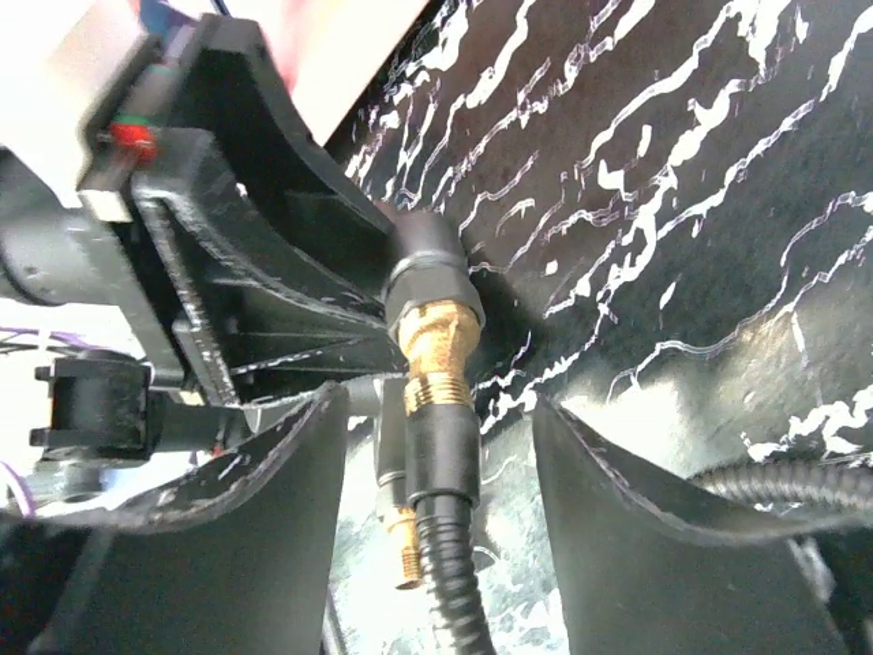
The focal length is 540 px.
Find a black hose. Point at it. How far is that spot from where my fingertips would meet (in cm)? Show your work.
Where the fingertips would meet: at (435, 403), depth ~ 14.9 cm
Black hose: at (838, 487), depth ~ 16.7 cm
Ahead = object depth - fingertip depth = 16.7 - 14.9 = 1.8 cm
Right of the fingertips ~ 12.7 cm
Down from the fingertips ~ 3.0 cm
Distance = sqrt(ahead**2 + right**2 + down**2) = sqrt(1.8**2 + 12.7**2 + 3.0**2) = 13.2 cm
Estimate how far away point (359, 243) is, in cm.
20.2
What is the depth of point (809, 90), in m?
0.186
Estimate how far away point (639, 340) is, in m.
0.222
